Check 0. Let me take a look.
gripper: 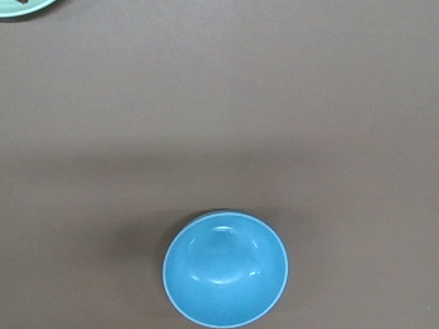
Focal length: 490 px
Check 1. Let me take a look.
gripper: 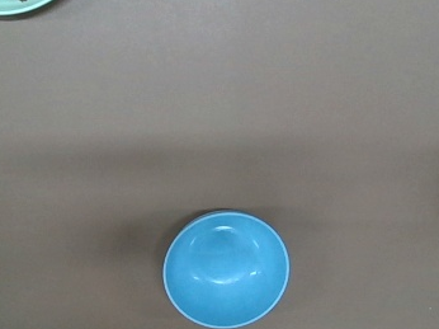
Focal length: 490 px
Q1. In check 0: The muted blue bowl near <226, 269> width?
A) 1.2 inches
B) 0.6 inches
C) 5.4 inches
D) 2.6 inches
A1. C) 5.4 inches

